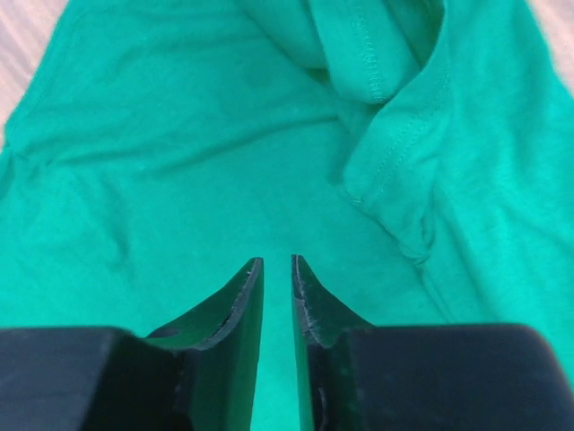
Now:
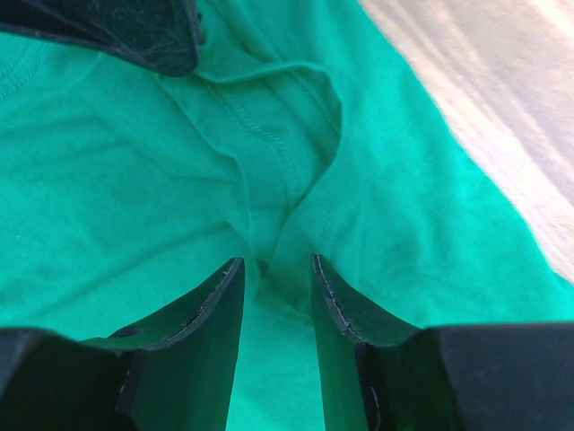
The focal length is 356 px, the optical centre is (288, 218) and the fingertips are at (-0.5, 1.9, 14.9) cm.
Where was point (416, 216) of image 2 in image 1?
[502, 133]
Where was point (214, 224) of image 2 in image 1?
[322, 115]
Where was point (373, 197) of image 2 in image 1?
[465, 108]
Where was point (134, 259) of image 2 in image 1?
[250, 133]
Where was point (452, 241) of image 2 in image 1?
[531, 158]
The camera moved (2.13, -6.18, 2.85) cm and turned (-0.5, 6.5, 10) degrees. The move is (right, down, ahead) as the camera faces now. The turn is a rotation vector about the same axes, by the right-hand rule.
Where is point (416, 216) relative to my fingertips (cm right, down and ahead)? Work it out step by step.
Same point in image 1: (502, 133)
Lens distortion: small
Corrected for the turn = (502, 133) rotated by (0.5, -6.5, -10) degrees = (434, 104)
Disparity in y = 104 - 216 = -112 px
Pixels from centre = 104 - 218 = -114 px
Depth = (focal length × move down - pixels from centre × move ahead) / disparity = (356 × (-6.18) - (-114) × 2.85) / (-112) = (-2200.08 - (-324.9)) / (-112) = -1875.18 / (-112) = 16.7 cm
Right of the camera = (x - centre x) × depth / focal length = (416 - 288) × 16.7 / 356 = 6.0 cm
Down from the camera = (y - centre y) × depth / focal length = (216 - 218) × 16.7 / 356 = -0.1 cm
Offset = (right, down, depth) - fingertips = (6.0, -0.1, 16.7) - (-0.5, 1.9, 14.9) = (6.5, -2.0, 1.8) cm
If I closed now, would that point be between the fingertips? no
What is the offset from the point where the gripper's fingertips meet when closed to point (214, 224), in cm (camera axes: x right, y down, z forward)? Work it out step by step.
Same point in image 1: (322, 115)
Lens distortion: small
Corrected for the turn = (322, 115) rotated by (0.5, -6.5, -10) degrees = (263, 111)
Disparity in y = 111 - 224 = -113 px
Pixels from centre = 111 - 218 = -107 px
Depth = (focal length × move down - pixels from centre × move ahead) / disparity = (356 × (-6.18) - (-107) × 2.85) / (-113) = (-2200.08 - (-304.95)) / (-113) = -1895.13 / (-113) = 16.8 cm
Right of the camera = (x - centre x) × depth / focal length = (214 - 288) × 16.8 / 356 = -3.5 cm
Down from the camera = (y - centre y) × depth / focal length = (224 - 218) × 16.8 / 356 = 0.3 cm
Offset = (right, down, depth) - fingertips = (-3.5, 0.3, 16.8) - (-0.5, 1.9, 14.9) = (-3.0, -1.6, 1.9) cm
If I closed now, would that point be between the fingertips? no
